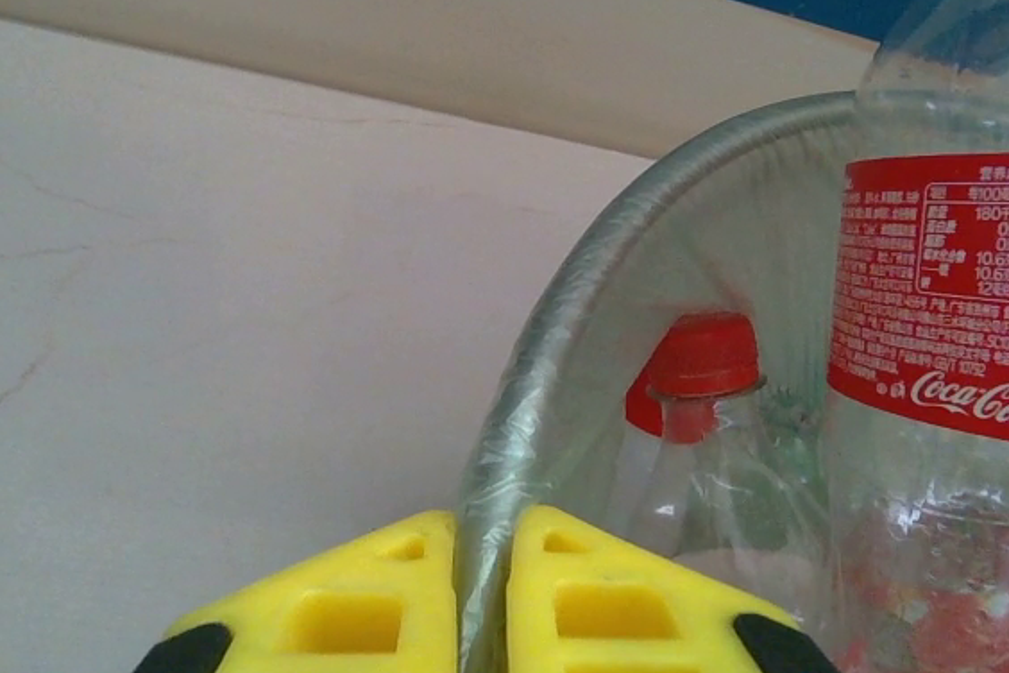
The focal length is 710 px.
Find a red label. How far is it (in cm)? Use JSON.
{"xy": [936, 342], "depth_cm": 13.7}
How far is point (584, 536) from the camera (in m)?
0.080
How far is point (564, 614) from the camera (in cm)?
7.1
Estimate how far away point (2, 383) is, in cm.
33.6
